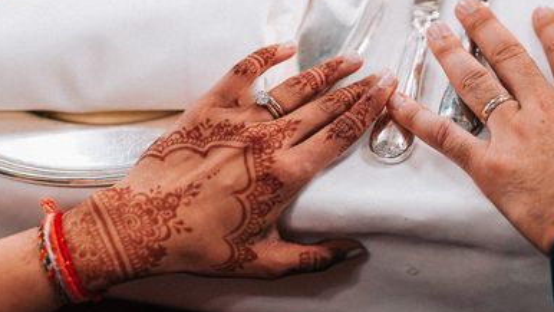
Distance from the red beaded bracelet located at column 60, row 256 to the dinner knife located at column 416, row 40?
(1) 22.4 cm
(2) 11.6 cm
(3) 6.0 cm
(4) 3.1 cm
1

